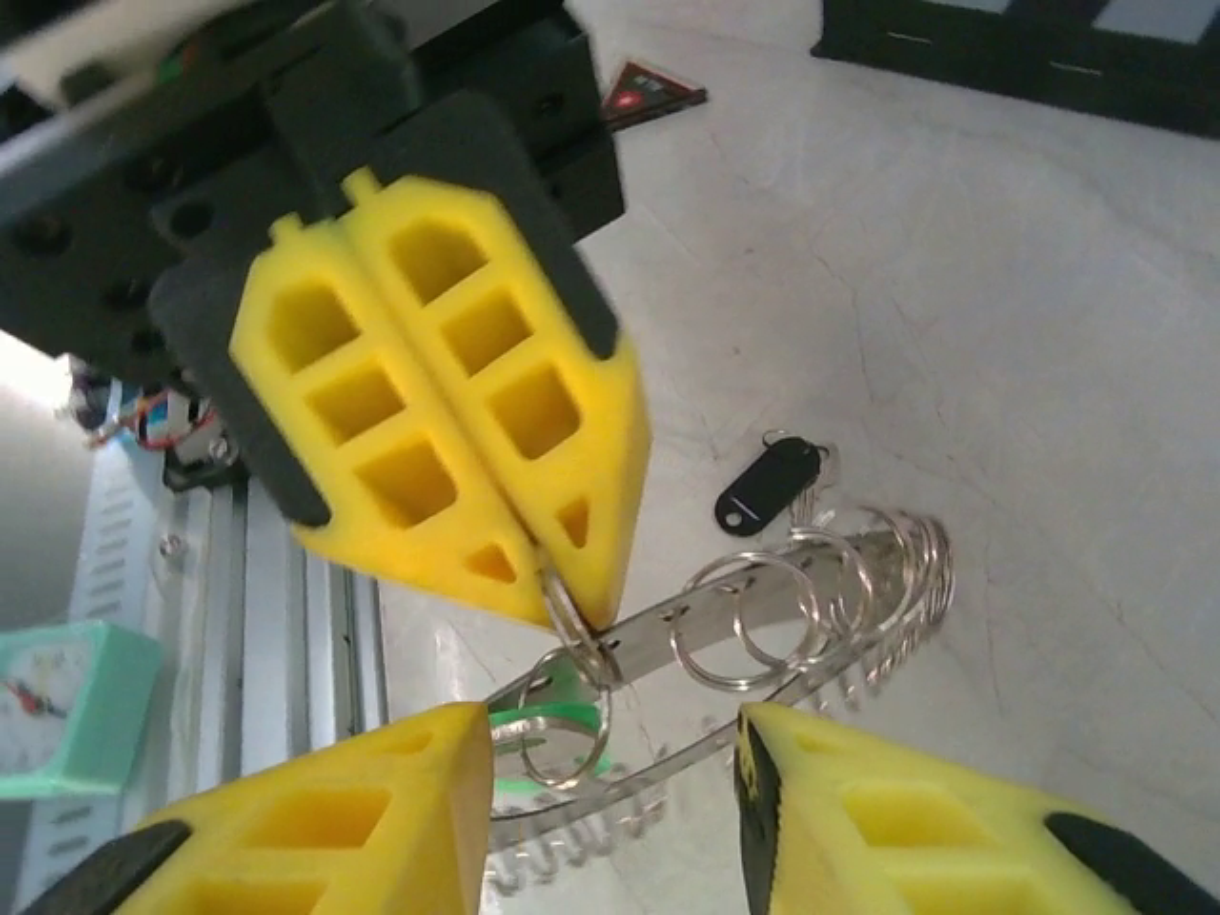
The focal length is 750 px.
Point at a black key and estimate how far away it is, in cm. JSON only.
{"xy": [767, 485], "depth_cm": 29.1}
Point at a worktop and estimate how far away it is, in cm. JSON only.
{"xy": [992, 286], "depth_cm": 31.9}
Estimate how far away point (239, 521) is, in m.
0.350
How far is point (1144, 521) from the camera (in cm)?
25.7
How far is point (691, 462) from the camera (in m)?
0.309
